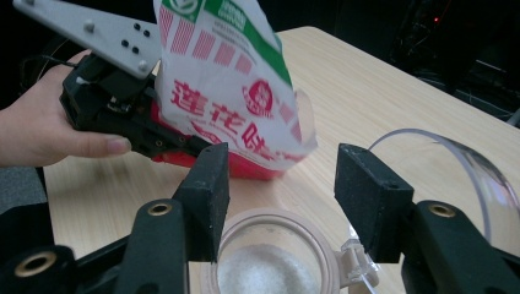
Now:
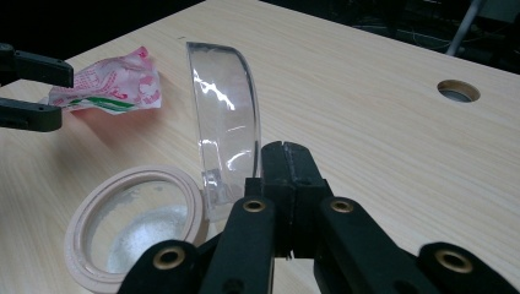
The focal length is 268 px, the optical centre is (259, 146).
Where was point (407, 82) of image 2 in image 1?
[501, 163]
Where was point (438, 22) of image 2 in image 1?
[499, 90]
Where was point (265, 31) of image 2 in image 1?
[349, 74]
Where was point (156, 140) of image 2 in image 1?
hidden
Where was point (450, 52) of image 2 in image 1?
[510, 124]
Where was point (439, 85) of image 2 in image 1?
out of view
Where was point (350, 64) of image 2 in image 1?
[437, 128]
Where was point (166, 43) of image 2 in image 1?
hidden
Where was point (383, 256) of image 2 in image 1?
on the gripper
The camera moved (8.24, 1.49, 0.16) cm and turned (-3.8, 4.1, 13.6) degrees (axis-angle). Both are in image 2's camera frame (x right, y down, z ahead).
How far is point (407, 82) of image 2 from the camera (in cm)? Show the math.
Match in image 1: (501, 163)
Lens distortion: small
With the camera's turn undone = (501, 163) rotated by (3.8, -4.1, -13.6) degrees = (465, 93)
Disparity in x = 465 − 407 = 58 px
Pixels from centre = 465 − 259 = 206 px
Depth = (focal length × move right − pixels from centre × move ahead) / disparity = (268 × 8.24 − 206 × 0.16) / 58 = (2208.32 − 32.96) / 58 = 2175.36 / 58 = 37.5 cm
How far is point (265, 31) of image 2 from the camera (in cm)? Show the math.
Match in image 1: (349, 74)
Lens distortion: small
With the camera's turn undone = (349, 74) rotated by (3.8, -4.1, -13.6) degrees = (309, 39)
Disparity in x = 309 − 265 = 44 px
Pixels from centre = 309 − 259 = 50 px
Depth = (focal length × move right − pixels from centre × move ahead) / disparity = (268 × 8.24 − 50 × 0.16) / 44 = (2208.32 − 8) / 44 = 2200.32 / 44 = 50.0 cm
